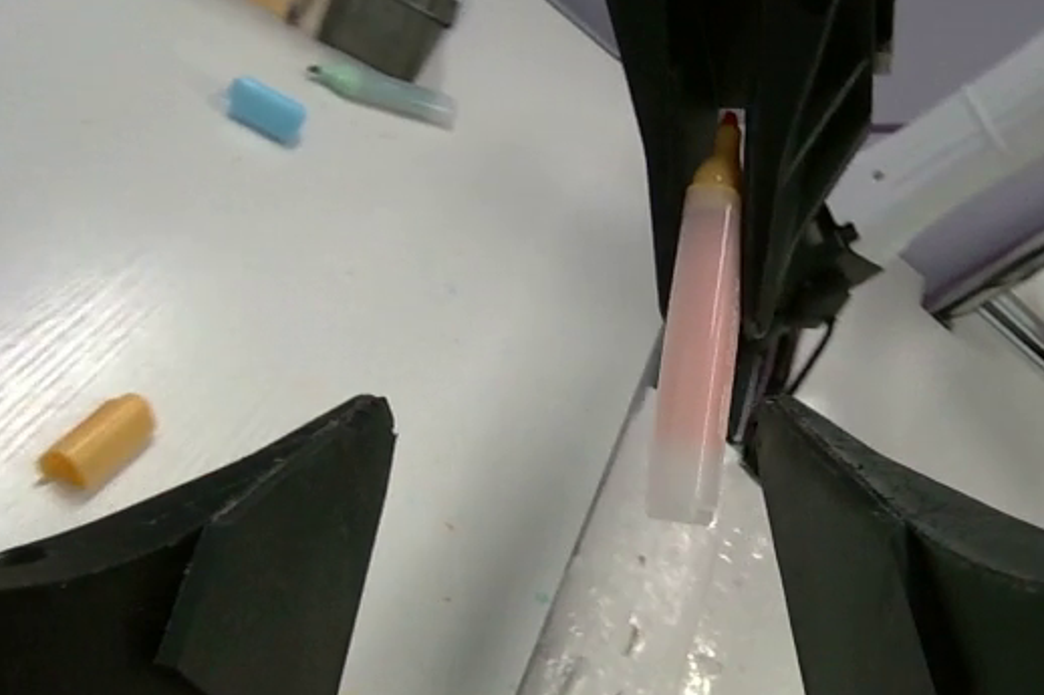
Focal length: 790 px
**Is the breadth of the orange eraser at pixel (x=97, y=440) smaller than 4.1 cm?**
yes

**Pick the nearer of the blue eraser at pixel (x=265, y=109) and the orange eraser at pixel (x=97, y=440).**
orange eraser

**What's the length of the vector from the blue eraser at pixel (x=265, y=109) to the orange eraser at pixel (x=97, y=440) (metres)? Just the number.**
0.228

